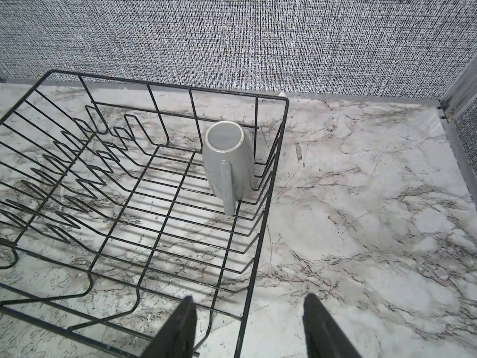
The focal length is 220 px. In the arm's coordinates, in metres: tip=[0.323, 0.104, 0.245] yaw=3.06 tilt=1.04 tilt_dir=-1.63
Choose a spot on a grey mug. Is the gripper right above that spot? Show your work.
Grey mug: pixel (227, 159)
Spot straight below the gripper: (254, 324)
Gap right in the picture ≈ -0.029 m
Gap up in the picture ≈ 0.167 m
Picture right, in the arm's axes = (cos(yaw), sin(yaw)) = (cos(3.06), sin(3.06)) = (-0.997, 0.082)
Picture up, in the arm's axes = (-sin(yaw), cos(yaw)) = (-0.082, -0.997)
Move = gap right × picture right + gap up × picture up = -0.029 × (-0.997, 0.082) + 0.167 × (-0.082, -0.997) = (0.015, -0.169) m
Target = tip + move = (0.323, 0.104) + (0.015, -0.169) = (0.338, -0.065) m
Length of the move = √(0.015² + (-0.169)²) = 0.170 m
Lined up (within 0.02 m)? 0.170 ≥ 0.02, so no
